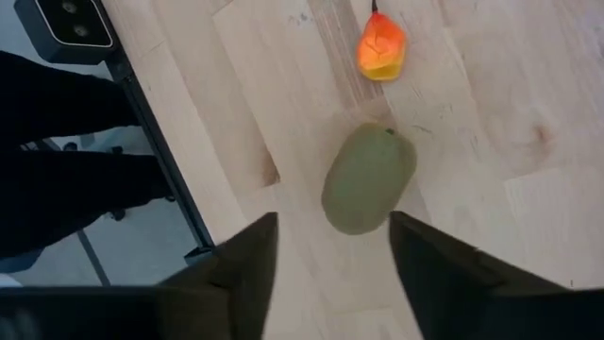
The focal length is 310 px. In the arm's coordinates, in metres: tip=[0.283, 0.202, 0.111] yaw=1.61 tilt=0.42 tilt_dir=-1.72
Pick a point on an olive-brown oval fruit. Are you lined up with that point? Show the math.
Olive-brown oval fruit: pixel (372, 170)
Where the gripper would land: (369, 177)
Gap right in the image ≈ 0.001 m
Gap up in the image ≈ 0.003 m
Image right, in the arm's axes = (cos(yaw), sin(yaw)) = (cos(1.61), sin(1.61)) = (-0.039, 0.999)
Image up, in the arm's axes = (-sin(yaw), cos(yaw)) = (-0.999, -0.039)
Move = gap right · image right + gap up · image up = 0.001 · (-0.039, 0.999) + 0.003 · (-0.999, -0.039) = (-0.003, 0.001) m
Target = tip + move = (0.283, 0.202) + (-0.003, 0.001) = (0.280, 0.203) m
Distance to move = √((-0.003)² + 0.001²) = 0.003 m
Lined up (within 0.02 m)? 0.003 < 0.02, so yes
